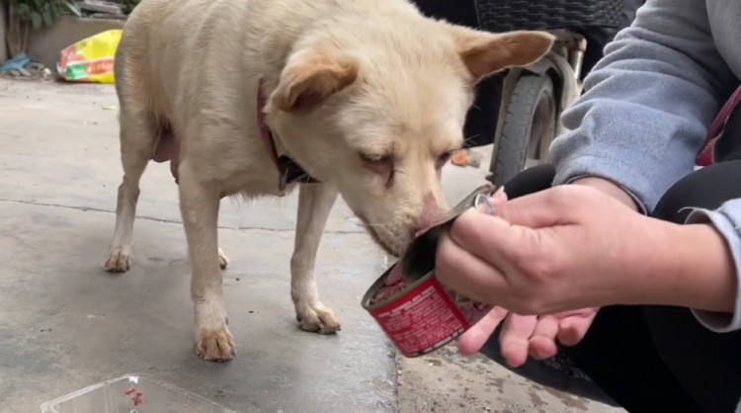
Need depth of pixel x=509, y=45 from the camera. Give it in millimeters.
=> Roughly 1199 millimeters from the viewpoint.
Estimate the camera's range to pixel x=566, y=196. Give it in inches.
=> I'd say 28.5 inches.
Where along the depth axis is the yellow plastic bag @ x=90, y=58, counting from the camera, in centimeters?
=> I'd say 353.0 centimeters.
